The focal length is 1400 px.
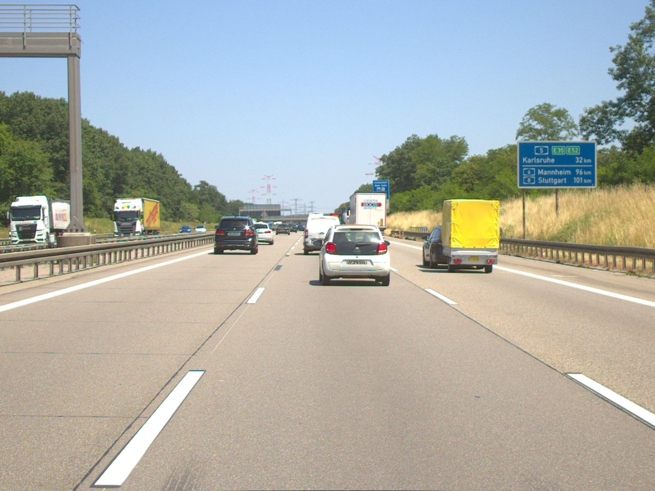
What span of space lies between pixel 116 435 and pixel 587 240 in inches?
2129

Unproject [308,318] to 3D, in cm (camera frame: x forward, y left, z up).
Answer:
(2099, 28, -109)

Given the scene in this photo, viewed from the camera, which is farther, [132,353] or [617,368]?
[132,353]

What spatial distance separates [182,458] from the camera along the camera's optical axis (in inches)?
348

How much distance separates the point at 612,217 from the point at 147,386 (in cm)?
5197

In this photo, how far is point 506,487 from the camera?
7.87m

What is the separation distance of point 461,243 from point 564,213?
3035 cm

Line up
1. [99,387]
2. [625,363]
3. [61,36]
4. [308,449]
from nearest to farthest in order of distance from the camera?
[308,449] → [99,387] → [625,363] → [61,36]

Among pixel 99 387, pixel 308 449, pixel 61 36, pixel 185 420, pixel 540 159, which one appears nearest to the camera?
pixel 308 449

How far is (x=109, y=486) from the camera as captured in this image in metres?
7.74

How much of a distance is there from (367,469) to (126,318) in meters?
12.4

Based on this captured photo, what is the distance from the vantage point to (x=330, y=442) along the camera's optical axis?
937 cm

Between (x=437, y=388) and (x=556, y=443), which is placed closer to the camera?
(x=556, y=443)

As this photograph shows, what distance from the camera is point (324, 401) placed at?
11.5 meters

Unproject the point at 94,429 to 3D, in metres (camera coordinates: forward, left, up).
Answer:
(9.77, 1.62, -1.27)

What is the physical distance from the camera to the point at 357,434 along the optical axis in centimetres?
976

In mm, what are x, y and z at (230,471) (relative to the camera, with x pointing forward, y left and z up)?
(8298, 574, -1327)

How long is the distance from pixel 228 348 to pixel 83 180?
32.5 metres

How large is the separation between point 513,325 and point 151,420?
10476mm

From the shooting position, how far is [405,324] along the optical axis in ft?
66.0

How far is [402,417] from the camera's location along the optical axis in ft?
34.8

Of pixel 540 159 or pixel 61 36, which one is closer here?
pixel 61 36

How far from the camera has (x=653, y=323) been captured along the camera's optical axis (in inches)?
823
